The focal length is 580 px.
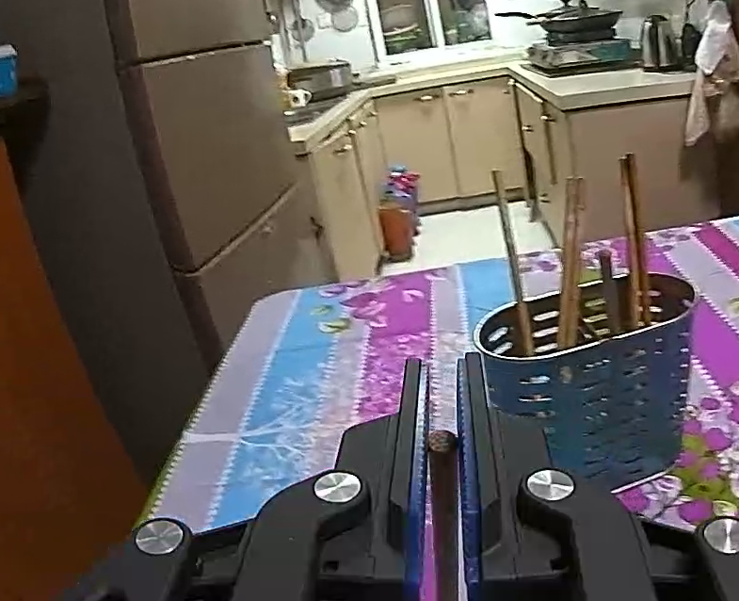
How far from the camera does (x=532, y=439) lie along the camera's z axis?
0.095 meters

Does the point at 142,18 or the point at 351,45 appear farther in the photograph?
the point at 351,45

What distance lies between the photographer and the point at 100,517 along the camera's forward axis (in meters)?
0.943

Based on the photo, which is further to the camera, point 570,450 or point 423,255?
point 423,255

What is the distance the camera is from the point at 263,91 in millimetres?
1227

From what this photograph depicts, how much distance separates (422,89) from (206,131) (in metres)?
2.332

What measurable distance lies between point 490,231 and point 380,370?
8.060ft

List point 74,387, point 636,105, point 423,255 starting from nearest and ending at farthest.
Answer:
point 74,387, point 636,105, point 423,255

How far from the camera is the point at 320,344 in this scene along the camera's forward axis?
0.697 metres

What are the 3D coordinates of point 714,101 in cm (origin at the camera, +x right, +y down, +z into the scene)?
(97.9, -54.9, 137.0)

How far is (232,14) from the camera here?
1.084 m

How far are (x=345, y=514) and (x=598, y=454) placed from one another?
33.8 cm

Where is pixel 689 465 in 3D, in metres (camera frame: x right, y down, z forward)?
(0.238, 0.135, 0.384)

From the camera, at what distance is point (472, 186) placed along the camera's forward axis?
128.91 inches

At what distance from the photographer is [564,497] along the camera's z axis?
7.7cm

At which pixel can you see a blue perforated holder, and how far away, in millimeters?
(592, 398), 345 millimeters

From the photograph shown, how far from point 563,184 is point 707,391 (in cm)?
160.6

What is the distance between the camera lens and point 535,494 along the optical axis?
7.9 cm
